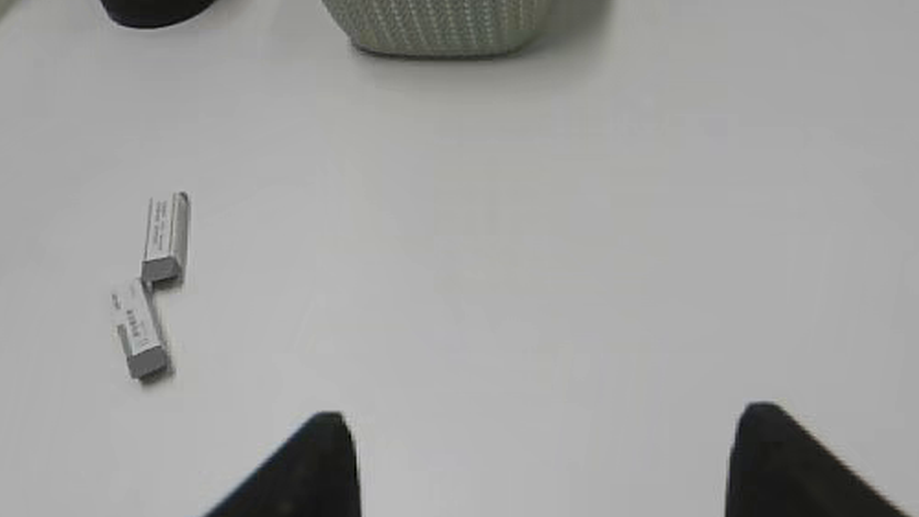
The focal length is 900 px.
To slide the eraser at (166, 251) toward the centre of the photo, which side of it should I push, left or right?
Answer: left
Which way should a virtual pan shift the view, right or left, so that the eraser drifts toward the edge?
Answer: right
